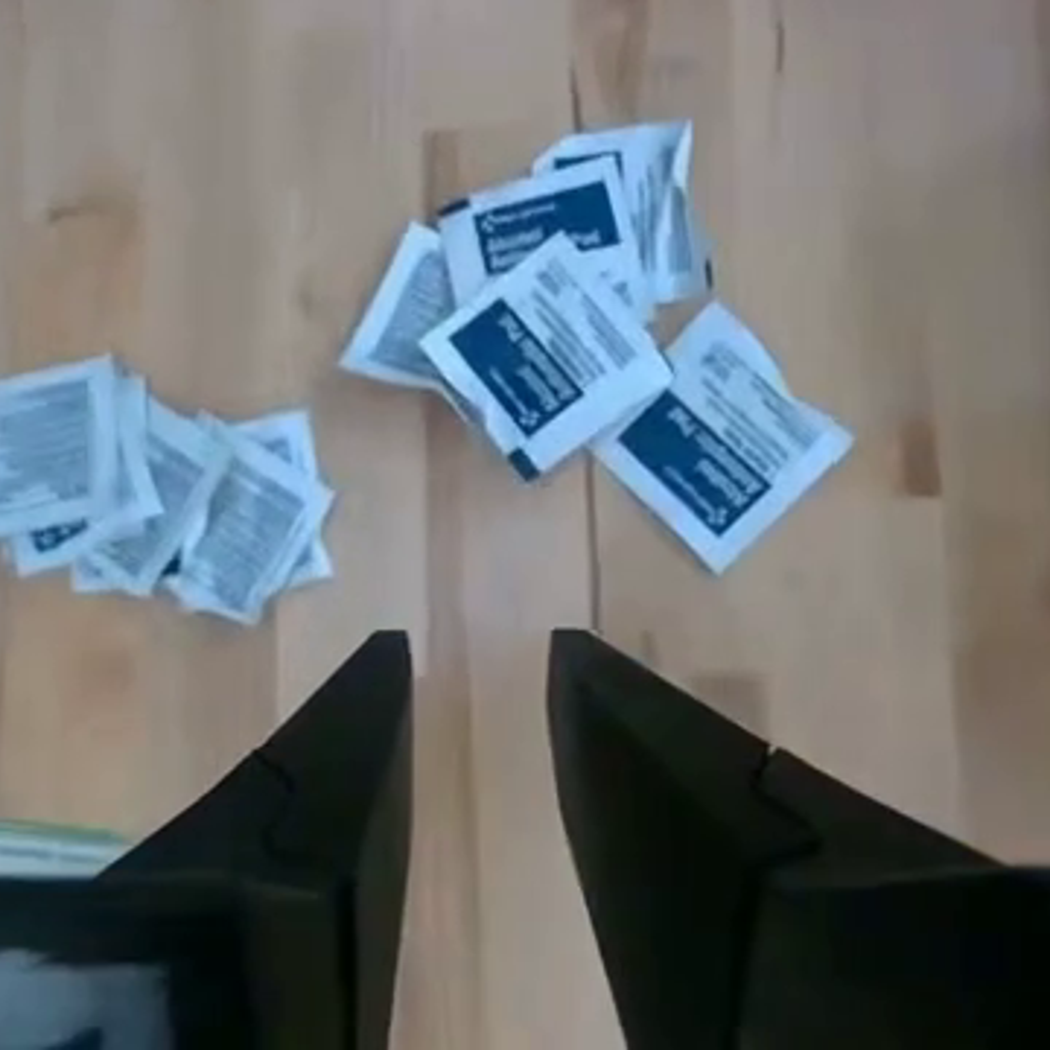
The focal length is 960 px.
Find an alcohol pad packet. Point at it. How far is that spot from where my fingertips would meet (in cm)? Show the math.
Where the fingertips would meet: pixel (497, 686), depth ≈ 10.9 cm
Alcohol pad packet: pixel (546, 360), depth ≈ 25.4 cm
Forward = object depth - fingertip depth = 25.4 - 10.9 = 14.5 cm
Right of the fingertips ≈ 2.7 cm
Down from the fingertips ≈ -6.2 cm
Straight-line distance = √(forward² + right² + down²) = √(14.5² + 2.7² + (-6.2)²) = 16.0 cm
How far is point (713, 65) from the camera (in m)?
0.260
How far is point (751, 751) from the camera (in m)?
0.075
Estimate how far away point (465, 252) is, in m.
0.266
